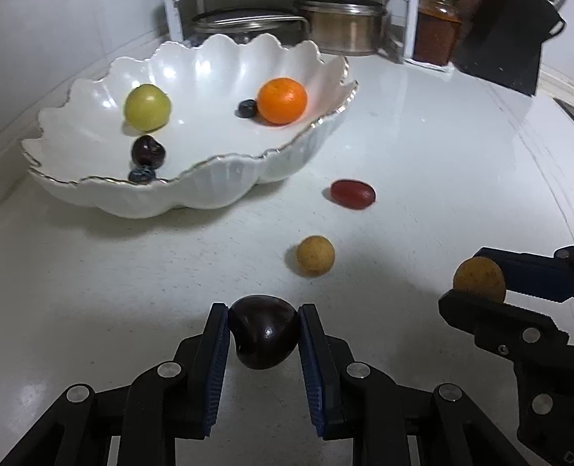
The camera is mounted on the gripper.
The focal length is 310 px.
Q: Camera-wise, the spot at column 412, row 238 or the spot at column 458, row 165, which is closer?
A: spot at column 412, row 238
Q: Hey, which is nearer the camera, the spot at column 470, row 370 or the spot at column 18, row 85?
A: spot at column 470, row 370
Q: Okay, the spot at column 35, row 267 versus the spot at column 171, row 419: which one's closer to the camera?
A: spot at column 171, row 419
